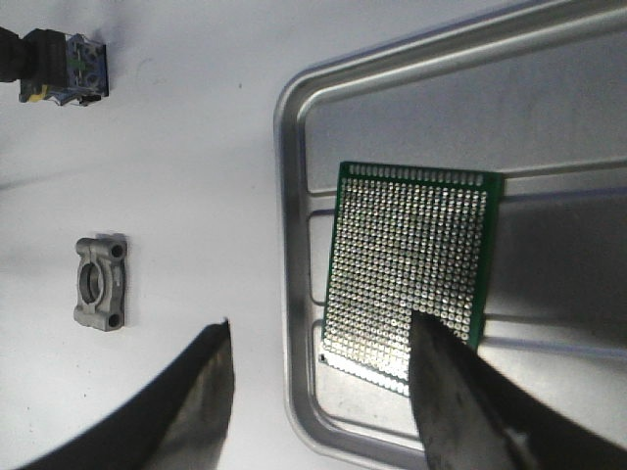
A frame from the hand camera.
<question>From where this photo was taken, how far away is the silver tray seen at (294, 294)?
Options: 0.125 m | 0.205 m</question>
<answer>0.205 m</answer>
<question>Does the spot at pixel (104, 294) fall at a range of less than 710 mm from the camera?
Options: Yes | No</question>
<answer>Yes</answer>
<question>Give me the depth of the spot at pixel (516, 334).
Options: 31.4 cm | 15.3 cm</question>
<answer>15.3 cm</answer>
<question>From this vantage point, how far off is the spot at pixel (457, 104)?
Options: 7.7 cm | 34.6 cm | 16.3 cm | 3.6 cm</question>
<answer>16.3 cm</answer>
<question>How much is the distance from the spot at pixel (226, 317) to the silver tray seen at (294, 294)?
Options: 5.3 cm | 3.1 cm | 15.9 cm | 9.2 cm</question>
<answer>5.3 cm</answer>
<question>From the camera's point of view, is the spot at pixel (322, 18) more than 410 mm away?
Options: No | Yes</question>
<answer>No</answer>
